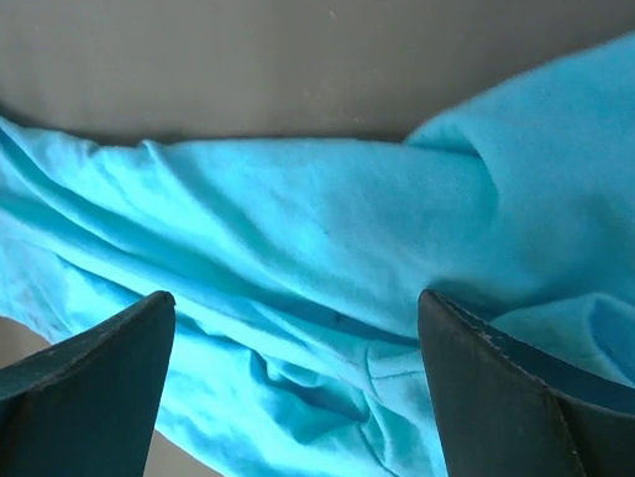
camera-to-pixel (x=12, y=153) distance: 28.9 cm
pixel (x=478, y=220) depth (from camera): 13.3 cm
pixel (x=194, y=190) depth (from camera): 19.5 cm
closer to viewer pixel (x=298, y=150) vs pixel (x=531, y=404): pixel (x=531, y=404)
